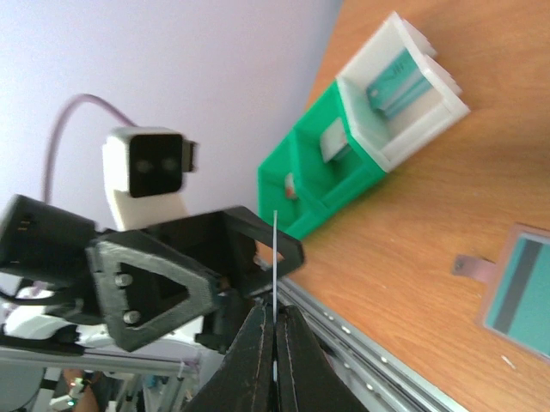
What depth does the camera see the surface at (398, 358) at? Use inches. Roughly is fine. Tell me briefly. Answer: The estimated depth of the surface at (398, 358) from the camera is 15 inches.
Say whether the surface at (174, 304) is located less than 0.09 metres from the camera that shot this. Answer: no
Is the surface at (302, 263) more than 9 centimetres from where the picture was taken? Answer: yes
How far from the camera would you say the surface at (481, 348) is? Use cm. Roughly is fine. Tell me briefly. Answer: The depth of the surface at (481, 348) is 31 centimetres.
